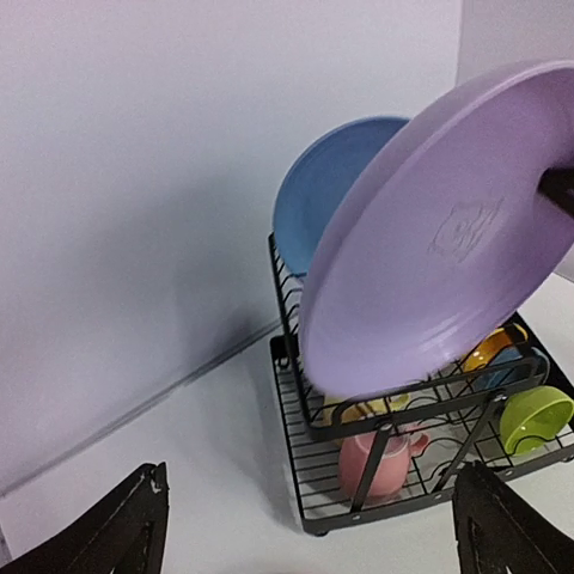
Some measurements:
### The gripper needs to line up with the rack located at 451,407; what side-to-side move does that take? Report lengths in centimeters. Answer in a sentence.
The left/right displacement of the rack located at 451,407 relative to the tool tip is 10.5 cm to the right.

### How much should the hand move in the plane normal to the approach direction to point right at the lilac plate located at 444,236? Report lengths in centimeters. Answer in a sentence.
Aligning the claw with the lilac plate located at 444,236 in gripper coordinates takes 6.4 cm to the right and 2.6 cm up.

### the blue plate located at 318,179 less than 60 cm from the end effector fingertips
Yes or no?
Yes

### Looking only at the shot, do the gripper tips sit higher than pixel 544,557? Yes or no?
Yes.

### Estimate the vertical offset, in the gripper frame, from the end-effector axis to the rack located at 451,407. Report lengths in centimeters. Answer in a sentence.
The up/down move of the end effector in its own frame that lines it up with the rack located at 451,407 is 12.1 cm down.

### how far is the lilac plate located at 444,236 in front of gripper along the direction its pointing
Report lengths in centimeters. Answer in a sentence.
In the pointing direction, the distance still to close between the jaws and the lilac plate located at 444,236 is 11.9 cm.

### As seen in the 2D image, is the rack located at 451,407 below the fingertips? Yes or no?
No.

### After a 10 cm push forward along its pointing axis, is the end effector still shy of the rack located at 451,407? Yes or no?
Yes

